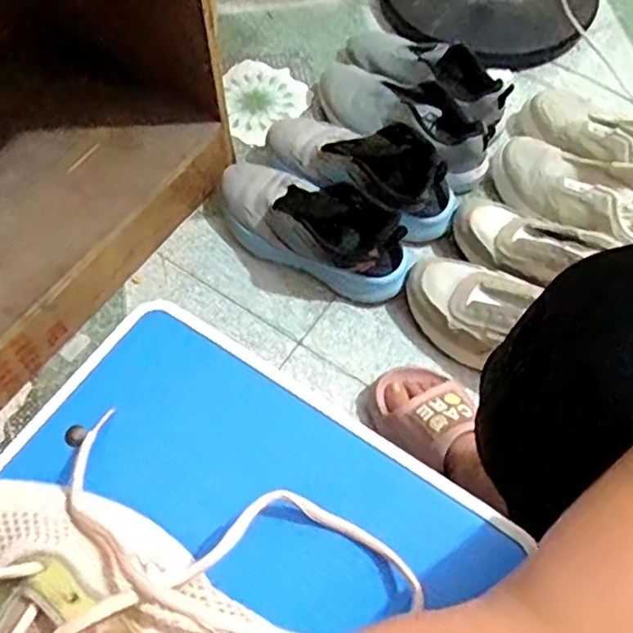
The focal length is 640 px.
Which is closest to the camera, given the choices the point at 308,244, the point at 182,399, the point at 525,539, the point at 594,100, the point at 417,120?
the point at 525,539

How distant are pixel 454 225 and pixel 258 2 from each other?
580 millimetres

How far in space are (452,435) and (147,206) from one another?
47.7 centimetres

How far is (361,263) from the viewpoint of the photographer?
0.784 m

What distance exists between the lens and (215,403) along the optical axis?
32.5cm

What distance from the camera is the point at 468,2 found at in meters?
1.039

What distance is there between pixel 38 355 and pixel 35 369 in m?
0.021

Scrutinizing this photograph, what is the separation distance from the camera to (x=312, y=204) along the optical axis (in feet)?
2.621

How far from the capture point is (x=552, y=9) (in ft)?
3.222

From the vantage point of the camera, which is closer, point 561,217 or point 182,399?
point 182,399

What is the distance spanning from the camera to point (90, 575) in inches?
9.33

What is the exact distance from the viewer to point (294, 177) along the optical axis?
853mm

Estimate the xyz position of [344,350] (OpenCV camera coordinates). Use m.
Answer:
(0.036, 0.043, 0.818)

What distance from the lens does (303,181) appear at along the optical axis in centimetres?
84.7

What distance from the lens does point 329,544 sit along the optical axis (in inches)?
11.45

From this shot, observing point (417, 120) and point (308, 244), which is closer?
point (308, 244)

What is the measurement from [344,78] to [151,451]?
806mm

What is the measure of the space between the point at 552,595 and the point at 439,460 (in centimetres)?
46.7

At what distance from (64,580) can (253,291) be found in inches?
25.26

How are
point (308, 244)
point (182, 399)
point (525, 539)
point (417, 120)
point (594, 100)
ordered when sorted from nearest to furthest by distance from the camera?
point (525, 539) < point (182, 399) < point (308, 244) < point (417, 120) < point (594, 100)

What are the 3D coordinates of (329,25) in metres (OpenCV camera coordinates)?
(0.022, -0.497, 1.094)

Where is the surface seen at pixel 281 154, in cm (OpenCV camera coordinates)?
(-4.9, -22.7, 90.0)
